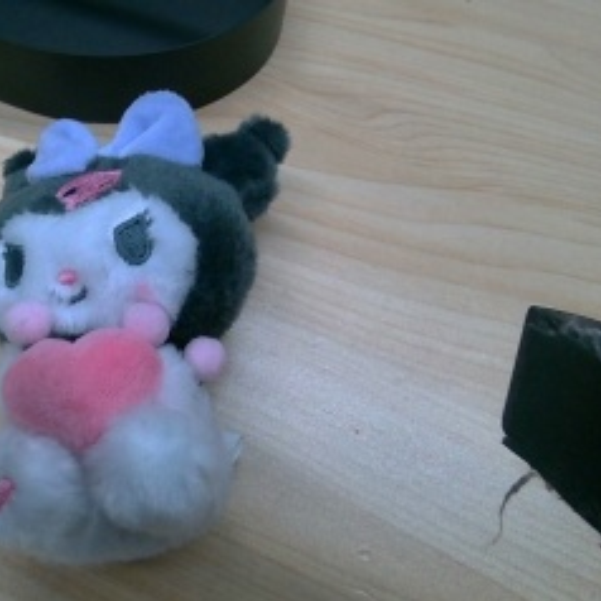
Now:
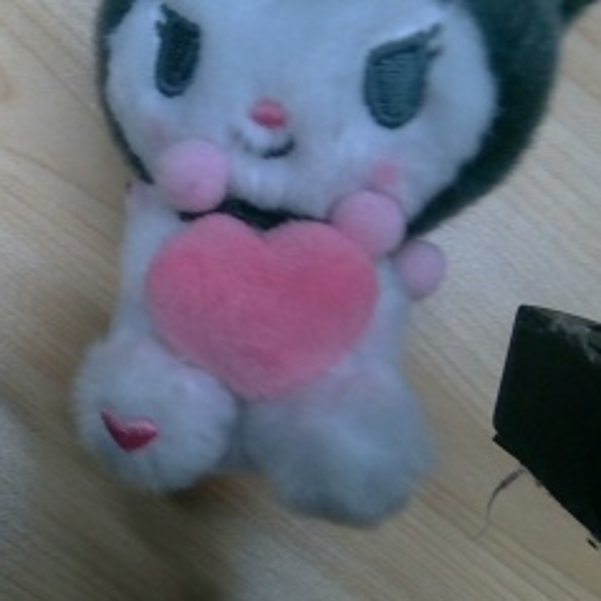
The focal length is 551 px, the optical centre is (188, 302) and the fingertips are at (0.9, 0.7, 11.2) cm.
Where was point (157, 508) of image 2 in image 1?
out of view
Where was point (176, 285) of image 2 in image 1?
[15, 379]
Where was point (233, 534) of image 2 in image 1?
out of view
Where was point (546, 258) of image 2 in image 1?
[353, 360]
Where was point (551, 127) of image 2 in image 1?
[318, 275]
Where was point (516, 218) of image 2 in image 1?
[317, 338]
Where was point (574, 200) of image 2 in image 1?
[356, 317]
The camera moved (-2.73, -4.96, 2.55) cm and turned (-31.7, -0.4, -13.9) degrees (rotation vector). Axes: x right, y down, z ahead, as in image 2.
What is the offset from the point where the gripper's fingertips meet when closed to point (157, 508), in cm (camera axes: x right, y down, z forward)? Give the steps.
Match in image 1: out of view, so can't triangulate
Depth ~ 12.2 cm
Right of the camera = (x - centre x) * depth / focal length = (157 - 188) * 12.2 / 551 = -0.7 cm
Down from the camera = (y - centre y) * depth / focal length = (508 - 302) * 12.2 / 551 = 4.6 cm
Offset = (right, down, depth) - fingertips = (-0.7, 4.6, 12.2) - (0.9, 0.7, 11.2) = (-1.6, 3.9, 1.0) cm
Is that point where the fingertips would close? no
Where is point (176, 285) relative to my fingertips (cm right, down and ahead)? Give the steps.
Match in image 1: (15, 379)
Lens distortion: small
Corrected for the turn = (15, 379) rotated by (31.7, 0.4, 13.9) degrees = (27, 12)
Parallax in y = 12 - 285 = -273 px
Pixels from centre = 12 - 302 = -290 px
Depth = (focal length * move down - pixels from centre * move ahead) / parallax = (551 * (-4.96) - (-290) * 2.55) / (-273) = (-2732.96 - (-739.5)) / (-273) = -1993.46 / (-273) = 7.3 cm
Right of the camera = (x - centre x) * depth / focal length = (176 - 188) * 7.3 / 551 = -0.2 cm
Down from the camera = (y - centre y) * depth / focal length = (285 - 302) * 7.3 / 551 = -0.2 cm
Offset = (right, down, depth) - fingertips = (-0.2, -0.2, 7.3) - (0.9, 0.7, 11.2) = (-1.1, -0.9, -3.9) cm
Is that point where the fingertips would close? no
